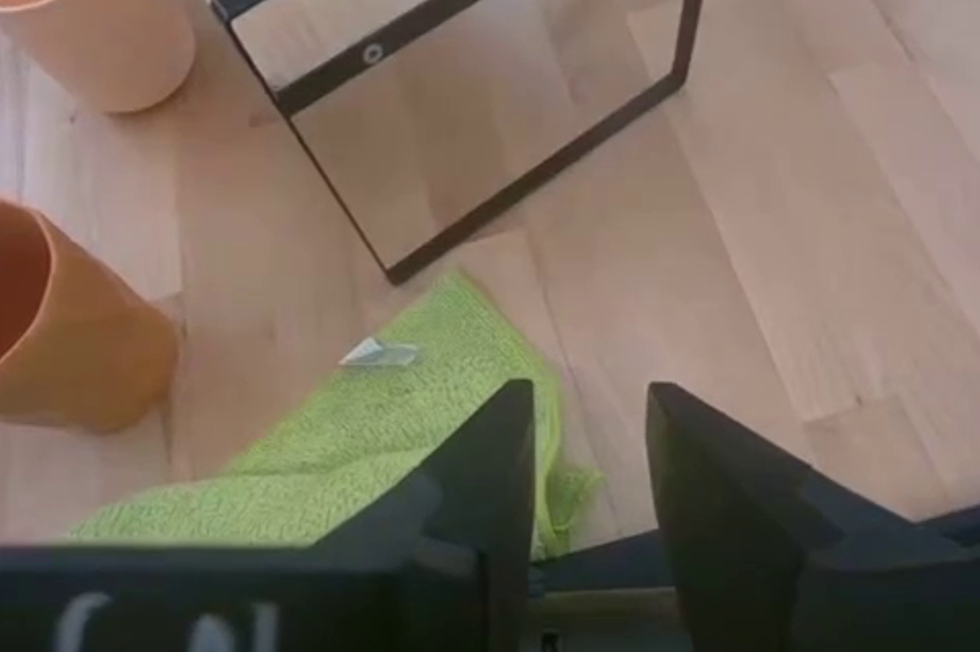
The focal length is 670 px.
Q1. If the hand sits mid-frame, which side of it, right or left, has less room to spare because of the dark orange-brown mug at (64, 316)?
A1. Left.

Q2. Pushing the dark orange-brown mug at (64, 316) from its left side in the image, would it travel toward the edge or the middle of the photo?
A2. The middle.

